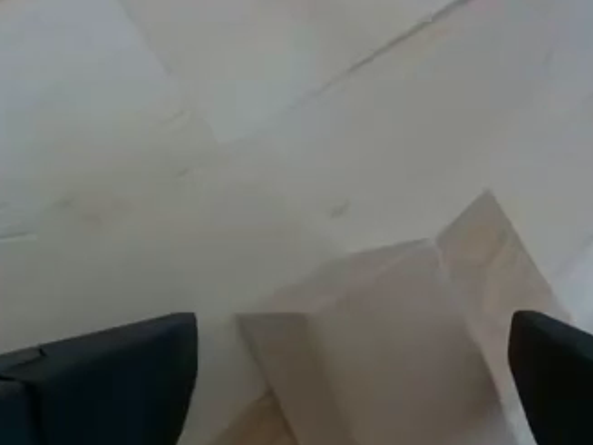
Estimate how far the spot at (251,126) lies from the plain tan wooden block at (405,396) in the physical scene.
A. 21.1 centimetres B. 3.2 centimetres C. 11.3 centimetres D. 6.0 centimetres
D. 6.0 centimetres
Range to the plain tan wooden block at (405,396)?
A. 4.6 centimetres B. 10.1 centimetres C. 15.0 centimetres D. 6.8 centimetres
B. 10.1 centimetres
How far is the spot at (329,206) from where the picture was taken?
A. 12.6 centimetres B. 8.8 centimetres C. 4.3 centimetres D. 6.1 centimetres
A. 12.6 centimetres
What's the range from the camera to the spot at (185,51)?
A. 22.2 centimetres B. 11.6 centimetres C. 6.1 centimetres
B. 11.6 centimetres
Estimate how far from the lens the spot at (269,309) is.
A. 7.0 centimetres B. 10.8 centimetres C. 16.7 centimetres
B. 10.8 centimetres
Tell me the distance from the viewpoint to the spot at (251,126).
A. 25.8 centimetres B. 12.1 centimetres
B. 12.1 centimetres
